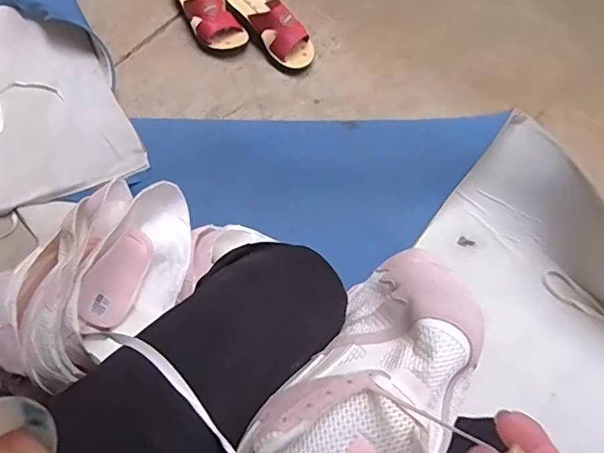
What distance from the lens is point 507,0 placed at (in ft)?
3.567

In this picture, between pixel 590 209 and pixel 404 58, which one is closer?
pixel 590 209

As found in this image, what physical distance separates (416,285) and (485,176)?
0.557 metres

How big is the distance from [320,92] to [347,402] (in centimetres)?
72.4

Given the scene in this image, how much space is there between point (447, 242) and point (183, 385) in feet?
2.012

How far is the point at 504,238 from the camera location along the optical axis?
875 millimetres

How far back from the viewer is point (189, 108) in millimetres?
945

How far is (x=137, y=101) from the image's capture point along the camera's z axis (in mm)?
931

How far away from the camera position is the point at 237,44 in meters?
0.988

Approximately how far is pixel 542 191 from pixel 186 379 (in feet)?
2.257

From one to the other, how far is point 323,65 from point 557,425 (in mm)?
707

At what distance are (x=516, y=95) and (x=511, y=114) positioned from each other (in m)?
0.133

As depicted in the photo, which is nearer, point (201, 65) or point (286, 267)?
point (286, 267)

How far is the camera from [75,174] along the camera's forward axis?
0.848 meters

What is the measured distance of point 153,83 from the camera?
3.129ft

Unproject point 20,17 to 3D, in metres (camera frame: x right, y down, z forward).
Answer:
(-0.551, -0.411, 0.928)

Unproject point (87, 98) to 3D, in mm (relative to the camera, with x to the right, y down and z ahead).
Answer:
(-383, -230, 869)

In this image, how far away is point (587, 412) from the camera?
2.616 ft

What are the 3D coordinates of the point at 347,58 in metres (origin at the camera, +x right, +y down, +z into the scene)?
(0.084, -0.327, 1.016)

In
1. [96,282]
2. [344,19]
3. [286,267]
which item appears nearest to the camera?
[286,267]

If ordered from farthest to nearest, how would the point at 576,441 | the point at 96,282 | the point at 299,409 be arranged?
the point at 576,441, the point at 96,282, the point at 299,409

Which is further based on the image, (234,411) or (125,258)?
(125,258)

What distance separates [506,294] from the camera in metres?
0.857
